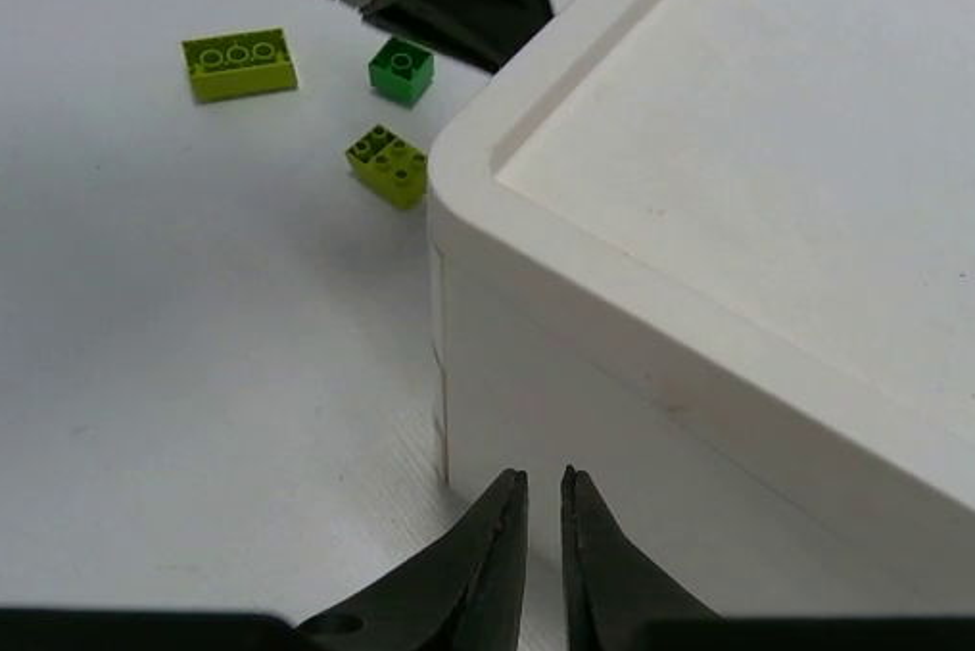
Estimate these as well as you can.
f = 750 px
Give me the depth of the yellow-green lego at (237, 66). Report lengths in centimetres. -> I'd estimate 47.9 cm.
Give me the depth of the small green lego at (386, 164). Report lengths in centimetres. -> I'd estimate 46.3 cm.
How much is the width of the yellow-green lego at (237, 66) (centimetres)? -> Somewhere near 4.1 cm.
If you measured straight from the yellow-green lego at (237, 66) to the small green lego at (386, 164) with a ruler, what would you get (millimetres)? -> I'd say 123 mm.
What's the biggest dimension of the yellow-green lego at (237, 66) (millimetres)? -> It measures roughly 65 mm.
